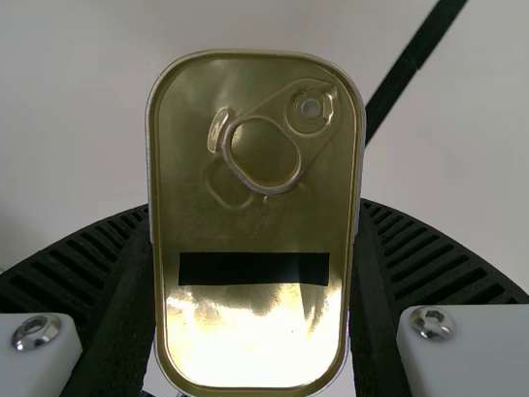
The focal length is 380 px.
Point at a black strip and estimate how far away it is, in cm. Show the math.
Pixel: (201, 268)
Opposite edges: (180, 268), (328, 269)
Span in the image = sqrt((328 - 180)^2 + (269 - 268)^2) = 148 px
True span: about 3.9 cm
Depth = focal length * true span / span in the image = 380 * 3.9 / 148 = 10.0 cm
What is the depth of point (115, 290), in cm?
8.0
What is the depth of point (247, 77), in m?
0.096
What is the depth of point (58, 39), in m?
0.235
